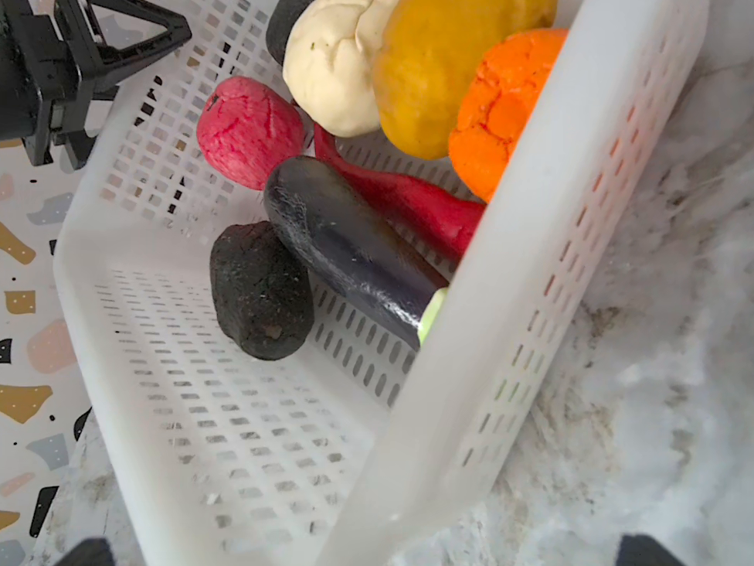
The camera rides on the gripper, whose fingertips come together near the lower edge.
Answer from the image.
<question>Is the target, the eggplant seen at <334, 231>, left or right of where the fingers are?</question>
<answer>left</answer>
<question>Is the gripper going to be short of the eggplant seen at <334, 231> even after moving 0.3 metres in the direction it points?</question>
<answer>no</answer>
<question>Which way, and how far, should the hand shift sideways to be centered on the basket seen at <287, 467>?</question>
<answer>left 2.8 centimetres</answer>
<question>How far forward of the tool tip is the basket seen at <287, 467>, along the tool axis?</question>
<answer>8.2 centimetres</answer>
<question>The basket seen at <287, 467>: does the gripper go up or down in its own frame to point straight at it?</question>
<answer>down</answer>
